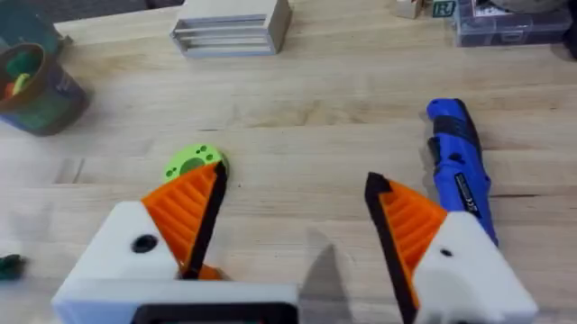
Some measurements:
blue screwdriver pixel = (460, 166)
